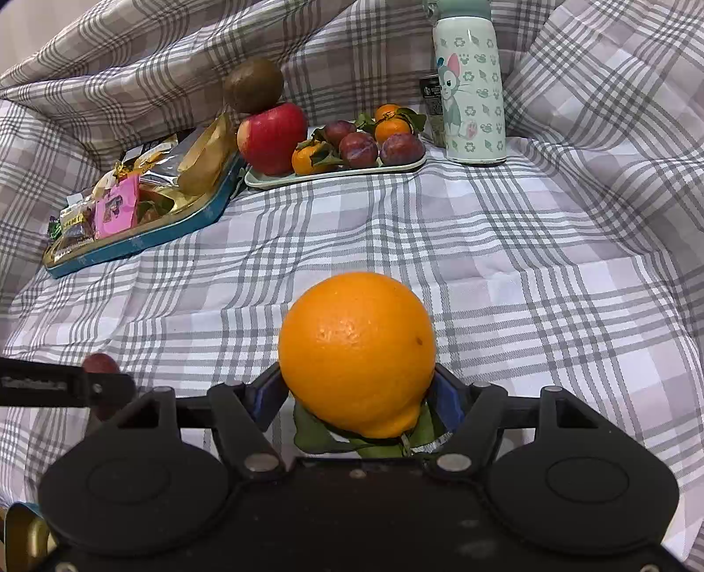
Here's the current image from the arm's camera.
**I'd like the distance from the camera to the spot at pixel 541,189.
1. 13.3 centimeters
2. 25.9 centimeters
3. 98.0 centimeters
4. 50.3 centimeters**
2

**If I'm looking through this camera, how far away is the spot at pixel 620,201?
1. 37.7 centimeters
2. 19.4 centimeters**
2

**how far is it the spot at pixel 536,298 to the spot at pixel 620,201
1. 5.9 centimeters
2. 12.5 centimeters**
2

